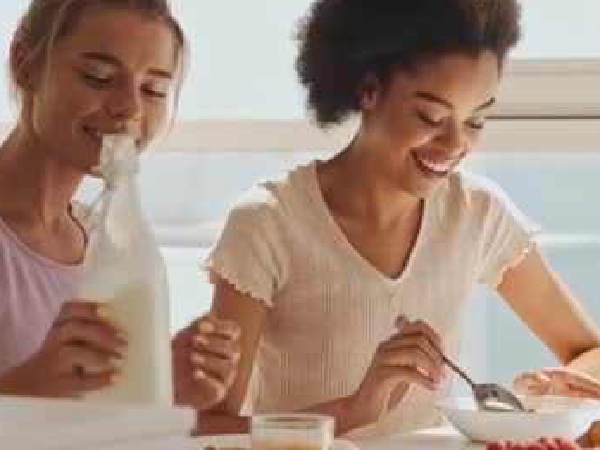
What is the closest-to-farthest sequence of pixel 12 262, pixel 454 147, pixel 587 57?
pixel 12 262 → pixel 454 147 → pixel 587 57

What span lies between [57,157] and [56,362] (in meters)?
0.55

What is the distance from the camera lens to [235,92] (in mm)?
4462

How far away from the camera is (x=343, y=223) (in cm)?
289

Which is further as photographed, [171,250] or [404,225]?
[171,250]

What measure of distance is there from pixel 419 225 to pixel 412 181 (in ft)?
0.48

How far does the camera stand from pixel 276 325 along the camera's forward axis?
114 inches

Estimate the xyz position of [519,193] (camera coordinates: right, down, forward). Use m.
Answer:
(0.52, -0.07, 4.41)

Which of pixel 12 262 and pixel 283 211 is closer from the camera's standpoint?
pixel 12 262

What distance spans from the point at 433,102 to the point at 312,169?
10.2 inches

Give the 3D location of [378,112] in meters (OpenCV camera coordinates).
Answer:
(0.12, -0.17, 2.85)

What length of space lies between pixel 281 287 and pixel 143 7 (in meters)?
0.59

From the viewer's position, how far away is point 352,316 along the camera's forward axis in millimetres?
2866

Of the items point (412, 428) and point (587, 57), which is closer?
point (412, 428)

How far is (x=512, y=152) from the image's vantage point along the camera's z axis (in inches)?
165

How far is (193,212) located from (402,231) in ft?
5.75

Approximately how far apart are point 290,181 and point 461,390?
173 cm

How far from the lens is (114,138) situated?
1736 millimetres

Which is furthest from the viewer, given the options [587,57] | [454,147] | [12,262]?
[587,57]

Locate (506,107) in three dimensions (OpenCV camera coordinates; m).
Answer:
(0.45, -0.26, 4.13)

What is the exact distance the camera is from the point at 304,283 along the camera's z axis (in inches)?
112

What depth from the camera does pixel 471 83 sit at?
9.13 ft

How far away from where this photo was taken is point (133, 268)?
1.81 meters
